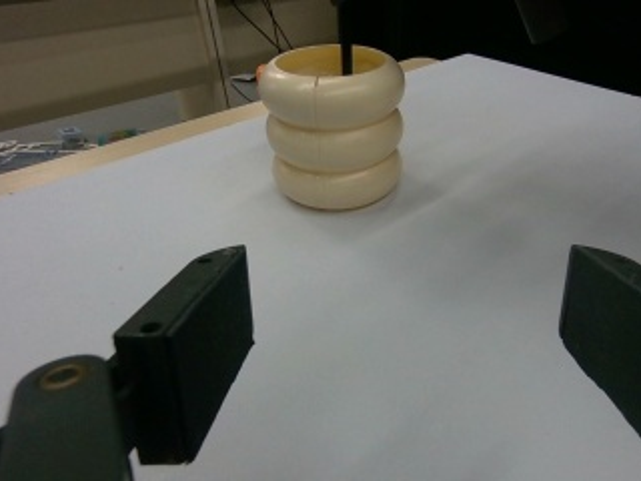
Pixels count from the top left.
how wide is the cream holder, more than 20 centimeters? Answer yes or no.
no
